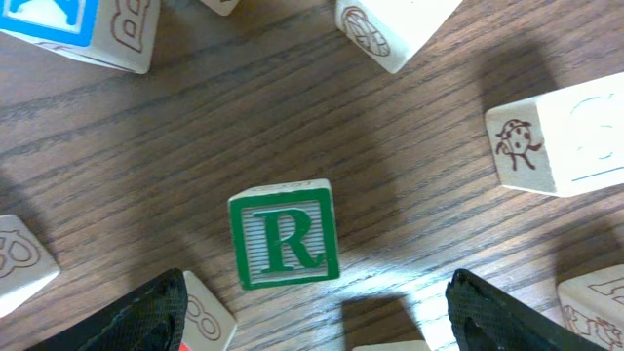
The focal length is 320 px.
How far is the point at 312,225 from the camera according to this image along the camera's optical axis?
9.0 centimetres

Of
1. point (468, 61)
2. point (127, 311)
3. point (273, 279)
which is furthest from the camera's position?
point (468, 61)

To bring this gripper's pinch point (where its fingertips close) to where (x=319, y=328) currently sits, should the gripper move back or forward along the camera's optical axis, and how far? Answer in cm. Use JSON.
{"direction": "forward", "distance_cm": 2.9}

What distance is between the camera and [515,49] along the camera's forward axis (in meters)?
0.115

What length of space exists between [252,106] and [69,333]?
0.277 ft

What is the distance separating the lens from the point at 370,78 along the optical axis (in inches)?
4.62

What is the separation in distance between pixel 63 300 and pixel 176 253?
5.1 centimetres

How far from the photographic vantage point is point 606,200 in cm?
11.8

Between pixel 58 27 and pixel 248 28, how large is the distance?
57 mm

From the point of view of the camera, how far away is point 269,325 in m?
0.124

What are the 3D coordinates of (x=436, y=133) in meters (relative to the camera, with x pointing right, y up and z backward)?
(0.046, 0.016, -0.118)

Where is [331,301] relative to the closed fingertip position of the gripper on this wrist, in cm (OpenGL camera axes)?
(0.8, -1.5, -2.8)

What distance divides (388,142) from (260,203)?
5.5 cm

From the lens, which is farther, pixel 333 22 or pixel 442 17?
pixel 333 22

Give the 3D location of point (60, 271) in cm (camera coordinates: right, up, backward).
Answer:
(-10.1, -3.8, -12.5)

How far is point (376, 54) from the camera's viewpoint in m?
0.111

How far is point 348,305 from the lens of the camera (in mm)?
123

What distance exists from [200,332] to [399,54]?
0.110m

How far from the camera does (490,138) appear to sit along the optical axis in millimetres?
116

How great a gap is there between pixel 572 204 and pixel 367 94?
0.088m

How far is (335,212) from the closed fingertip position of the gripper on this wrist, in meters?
0.034

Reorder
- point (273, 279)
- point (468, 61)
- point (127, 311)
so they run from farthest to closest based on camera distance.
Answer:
point (468, 61)
point (273, 279)
point (127, 311)

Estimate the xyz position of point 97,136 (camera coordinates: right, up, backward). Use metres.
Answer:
(-0.084, 0.015, -0.121)

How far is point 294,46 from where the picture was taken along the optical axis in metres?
0.117

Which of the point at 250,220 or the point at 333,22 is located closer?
the point at 250,220

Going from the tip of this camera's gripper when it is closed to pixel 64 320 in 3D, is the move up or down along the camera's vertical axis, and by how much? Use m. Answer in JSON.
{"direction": "down", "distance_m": 0.024}
